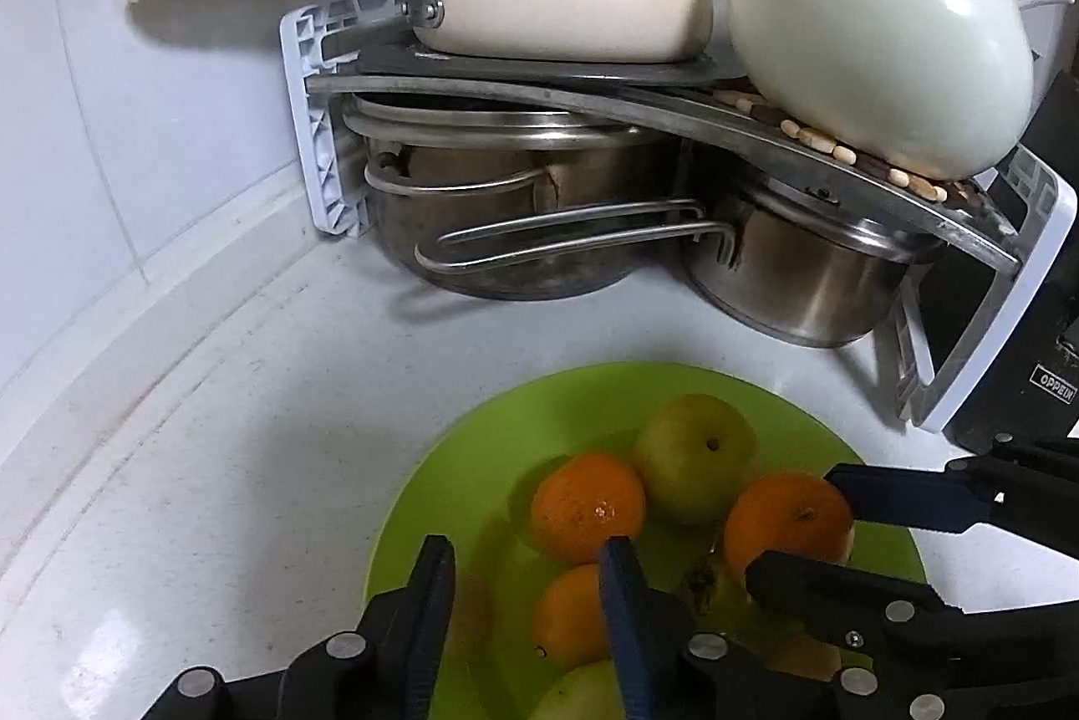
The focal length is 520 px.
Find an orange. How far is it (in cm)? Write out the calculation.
Location: (585, 502)
Edge pixels: (536, 538), (637, 476)
Size in pixels = √((637 - 536)² + (538 - 476)²) = 119 px
Real size ≈ 4.0 cm
Distance from the camera = focal length × real size / size in pixels = 520 × 4.0 / 119 = 17.5 cm
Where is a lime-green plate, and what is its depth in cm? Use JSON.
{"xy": [470, 492], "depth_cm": 19.4}
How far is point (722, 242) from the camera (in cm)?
25.4
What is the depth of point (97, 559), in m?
0.174
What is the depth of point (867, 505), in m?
0.136
